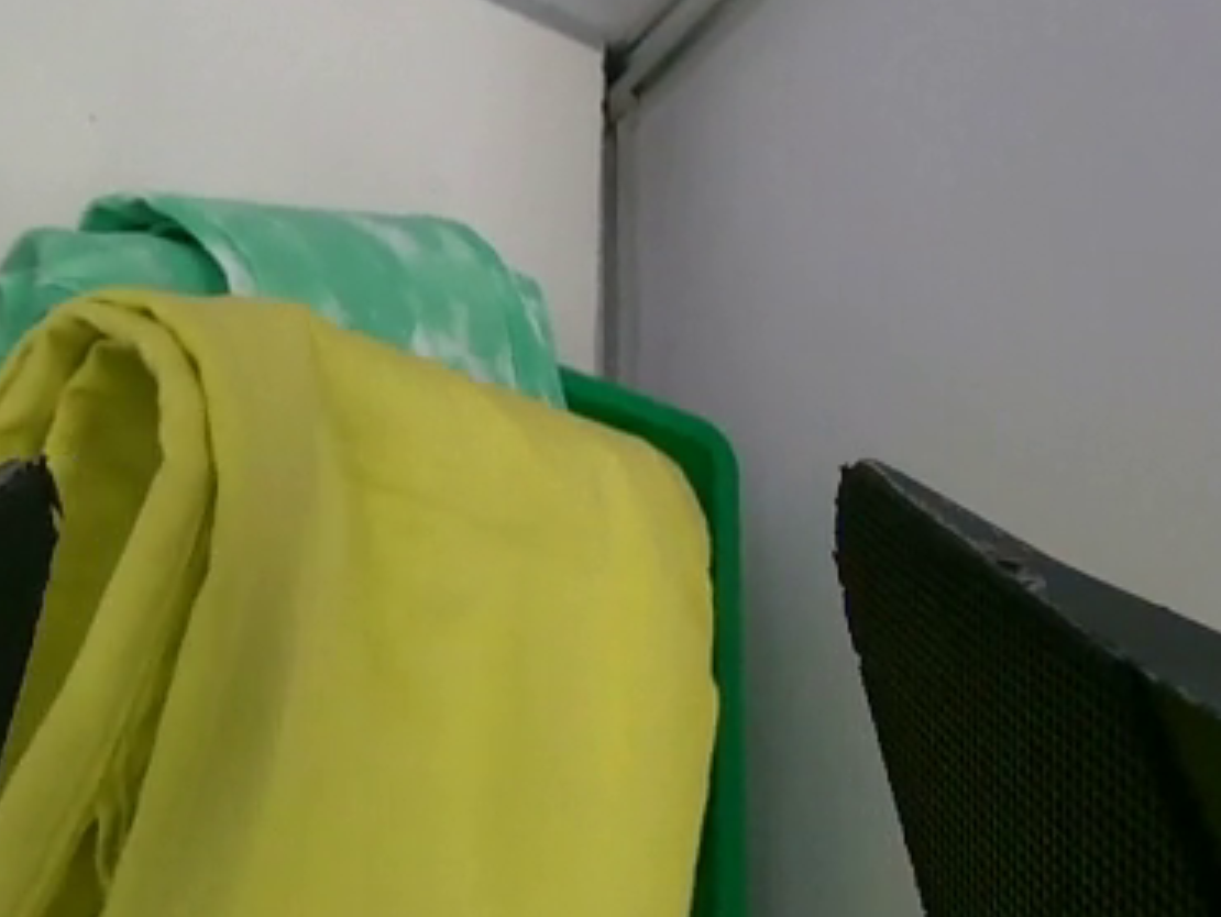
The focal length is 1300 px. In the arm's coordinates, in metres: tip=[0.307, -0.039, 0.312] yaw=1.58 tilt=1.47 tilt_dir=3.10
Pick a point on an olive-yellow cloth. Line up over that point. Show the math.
Olive-yellow cloth: at (348, 813)
Where the gripper would land: (195, 686)
Offset right in the image ≈ 0.054 m
Offset up in the image ≈ -0.003 m
Image right, in the arm's axes = (cos(yaw), sin(yaw)) = (cos(1.58), sin(1.58)) = (-0.009, 1.000)
Image up, in the arm's axes = (-sin(yaw), cos(yaw)) = (-1.000, -0.009)
Move = offset right × image right + offset up × image up = 0.054 × (-0.009, 1.000) + (-0.003) × (-1.000, -0.009) = (0.003, 0.054) m
Target = tip + move = (0.307, -0.039) + (0.003, 0.054) = (0.310, 0.015) m
Length of the move = √(0.003² + 0.054²) = 0.054 m
Lined up to begin with (within 0.02 m)? 0.054 ≥ 0.02, so no
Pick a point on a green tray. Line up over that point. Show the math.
Green tray: at (721, 888)
Where the gripper would land: (195, 686)
Offset right in the image ≈ 0.232 m
Offset up in the image ≈ 0.010 m, after correcting for the viewing angle (in raw pixels, the point is below the landing spot)
Image right, in the arm's axes = (cos(yaw), sin(yaw)) = (cos(1.58), sin(1.58)) = (-0.009, 1.000)
Image up, in the arm's axes = (-sin(yaw), cos(yaw)) = (-1.000, -0.009)
Move = offset right × image right + offset up × image up = 0.232 × (-0.009, 1.000) + 0.010 × (-1.000, -0.009) = (-0.012, 0.232) m
Target = tip + move = (0.307, -0.039) + (-0.012, 0.232) = (0.295, 0.193) m
Length of the move = √((-0.012)² + 0.232²) = 0.232 m
Lined up to begin with (within 0.02 m)? 0.232 ≥ 0.02, so no
